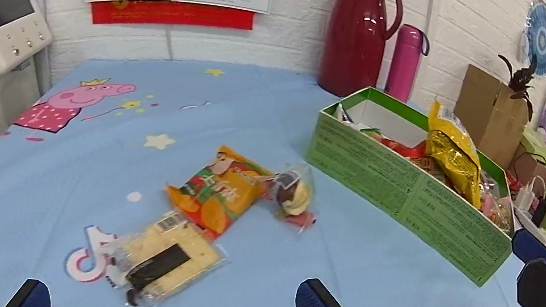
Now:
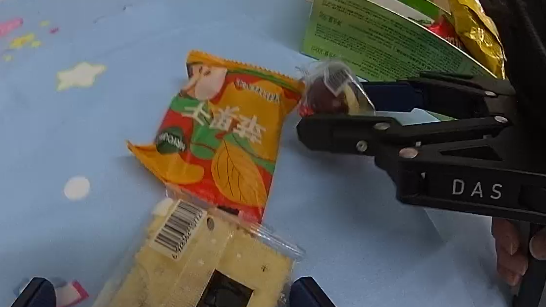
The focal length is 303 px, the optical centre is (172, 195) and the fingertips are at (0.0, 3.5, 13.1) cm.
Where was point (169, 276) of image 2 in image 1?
[155, 238]
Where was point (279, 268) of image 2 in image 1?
[210, 257]
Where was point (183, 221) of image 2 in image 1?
[174, 221]
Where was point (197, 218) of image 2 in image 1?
[181, 222]
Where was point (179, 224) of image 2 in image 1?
[171, 221]
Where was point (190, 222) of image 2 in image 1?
[176, 222]
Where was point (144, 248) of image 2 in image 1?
[151, 225]
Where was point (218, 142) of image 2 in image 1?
[210, 195]
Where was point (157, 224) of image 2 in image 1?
[161, 218]
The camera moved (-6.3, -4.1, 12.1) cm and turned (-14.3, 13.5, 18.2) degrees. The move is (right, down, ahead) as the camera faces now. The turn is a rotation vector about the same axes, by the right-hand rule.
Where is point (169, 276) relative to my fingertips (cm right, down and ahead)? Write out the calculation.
Same point in image 1: (155, 238)
Lens distortion: small
Corrected for the turn = (155, 238) rotated by (14.3, -13.5, -18.2) degrees = (85, 178)
Disparity in y = 178 - 276 = -98 px
Pixels from centre = 178 - 195 = -17 px
Depth = (focal length * move down - pixels from centre * move ahead) / disparity = (303 * (-4.1) - (-17) * 12.1) / (-98) = (-1242.3 - (-205.7)) / (-98) = -1036.6 / (-98) = 10.6 cm
Right of the camera = (x - centre x) * depth / focal length = (169 - 172) * 10.6 / 303 = -0.1 cm
Down from the camera = (y - centre y) * depth / focal length = (276 - 195) * 10.6 / 303 = 2.8 cm
Offset = (right, down, depth) - fingertips = (-0.1, 2.8, 10.6) - (0.0, 3.5, 13.1) = (-0.1, -0.7, -2.5) cm
Would closing now pinch that exact spot? maybe
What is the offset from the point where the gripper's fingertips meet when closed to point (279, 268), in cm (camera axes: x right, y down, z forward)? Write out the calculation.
Same point in image 1: (210, 257)
Lens distortion: small
Corrected for the turn = (210, 257) rotated by (14.3, -13.5, -18.2) degrees = (144, 178)
Disparity in x = 144 - 279 = -135 px
Pixels from centre = 144 - 172 = -28 px
Depth = (focal length * move right - pixels from centre * move ahead) / disparity = (303 * (-6.3) - (-28) * 12.1) / (-135) = (-1908.9 - (-338.8)) / (-135) = -1570.1 / (-135) = 11.6 cm
Right of the camera ≈ 4.4 cm
Down from the camera ≈ 3.0 cm
Offset = (right, down, depth) - fingertips = (4.4, 3.0, 11.6) - (0.0, 3.5, 13.1) = (4.4, -0.5, -1.5) cm
Would closing now pinch that exact spot? maybe
